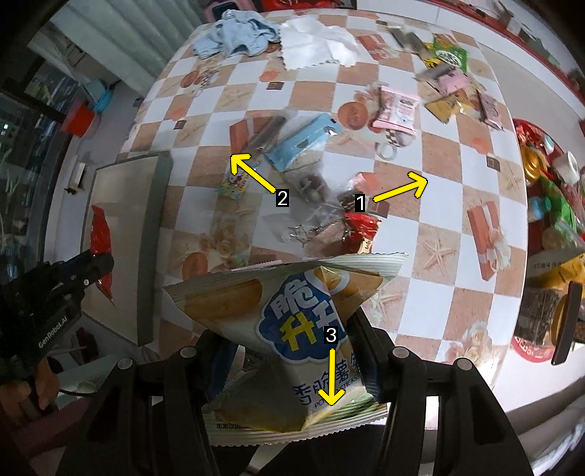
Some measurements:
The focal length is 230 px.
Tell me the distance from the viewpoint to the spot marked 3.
7.1 cm
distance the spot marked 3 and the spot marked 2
31.0 cm
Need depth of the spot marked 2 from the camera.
29.5 cm
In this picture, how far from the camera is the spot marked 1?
23.9 cm
